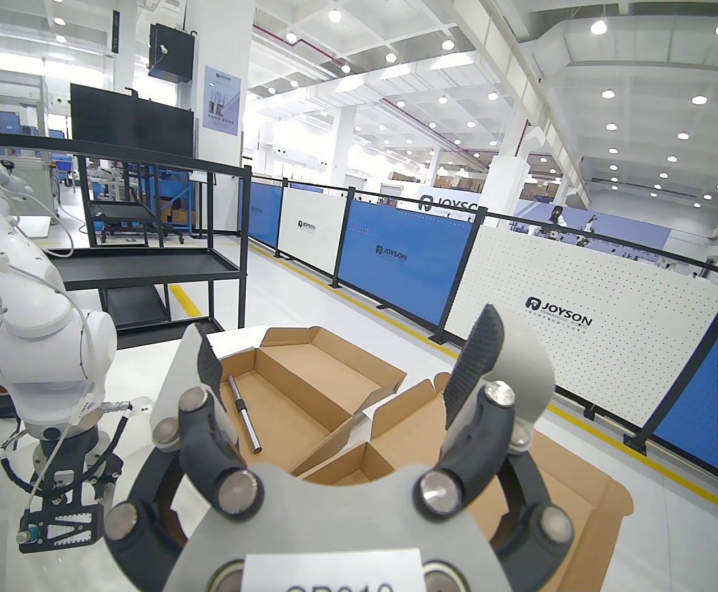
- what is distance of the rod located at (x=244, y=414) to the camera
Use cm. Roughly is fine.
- Its depth is about 53 cm.
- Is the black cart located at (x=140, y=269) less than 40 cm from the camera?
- no
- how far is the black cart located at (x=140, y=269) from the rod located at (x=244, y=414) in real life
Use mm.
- Close to 589 mm.
